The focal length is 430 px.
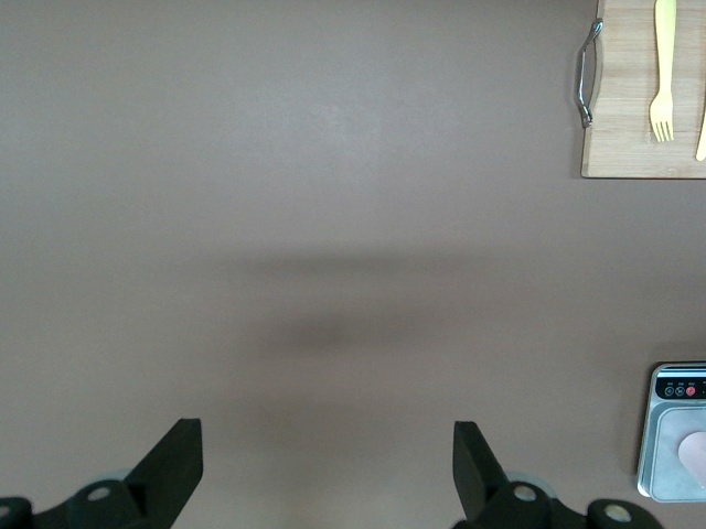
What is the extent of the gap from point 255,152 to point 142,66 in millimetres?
161

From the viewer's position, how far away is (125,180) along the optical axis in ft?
1.72

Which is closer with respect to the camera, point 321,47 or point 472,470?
point 472,470

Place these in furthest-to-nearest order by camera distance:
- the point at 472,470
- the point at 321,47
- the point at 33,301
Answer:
the point at 33,301
the point at 321,47
the point at 472,470

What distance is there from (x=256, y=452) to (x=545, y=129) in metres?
0.57

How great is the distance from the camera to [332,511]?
623 millimetres

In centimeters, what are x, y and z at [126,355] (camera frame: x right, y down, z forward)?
(-30.8, 11.5, 56.9)

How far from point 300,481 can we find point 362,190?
42.1cm

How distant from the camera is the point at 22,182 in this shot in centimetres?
52.1

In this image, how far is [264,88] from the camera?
19.89 inches

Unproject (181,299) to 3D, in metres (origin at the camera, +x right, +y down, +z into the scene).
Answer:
(-0.228, 0.039, 0.555)

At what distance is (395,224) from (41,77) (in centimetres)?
45.4

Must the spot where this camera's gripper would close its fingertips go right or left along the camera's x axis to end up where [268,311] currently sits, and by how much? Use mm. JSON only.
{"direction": "left", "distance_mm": 105}

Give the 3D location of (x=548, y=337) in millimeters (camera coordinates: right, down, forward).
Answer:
(259, 92, 574)

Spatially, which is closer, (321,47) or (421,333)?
(321,47)

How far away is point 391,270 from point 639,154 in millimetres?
335

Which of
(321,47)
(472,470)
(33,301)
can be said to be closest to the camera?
(472,470)

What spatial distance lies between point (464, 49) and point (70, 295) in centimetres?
58.2

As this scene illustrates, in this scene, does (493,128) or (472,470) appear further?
(493,128)

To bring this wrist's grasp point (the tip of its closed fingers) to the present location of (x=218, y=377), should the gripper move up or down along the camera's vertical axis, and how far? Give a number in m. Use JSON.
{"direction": "down", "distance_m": 0.084}

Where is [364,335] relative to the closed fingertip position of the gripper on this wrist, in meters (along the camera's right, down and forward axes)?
(0.021, 0.026, 0.405)

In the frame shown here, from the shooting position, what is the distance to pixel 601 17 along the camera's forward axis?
492 millimetres

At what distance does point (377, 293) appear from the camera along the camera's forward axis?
1.829ft

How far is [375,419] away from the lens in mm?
594

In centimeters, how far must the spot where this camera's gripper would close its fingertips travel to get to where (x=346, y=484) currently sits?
51.4

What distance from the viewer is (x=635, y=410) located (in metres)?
0.60

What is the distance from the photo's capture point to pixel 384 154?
523 millimetres
